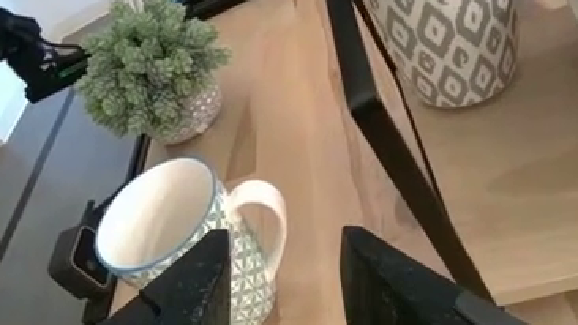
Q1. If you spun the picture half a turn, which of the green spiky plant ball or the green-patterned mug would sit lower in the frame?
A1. the green spiky plant ball

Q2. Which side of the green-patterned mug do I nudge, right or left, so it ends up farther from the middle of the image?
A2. right

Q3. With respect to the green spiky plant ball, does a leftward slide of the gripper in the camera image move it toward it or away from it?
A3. toward it

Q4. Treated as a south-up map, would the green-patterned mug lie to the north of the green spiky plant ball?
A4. yes

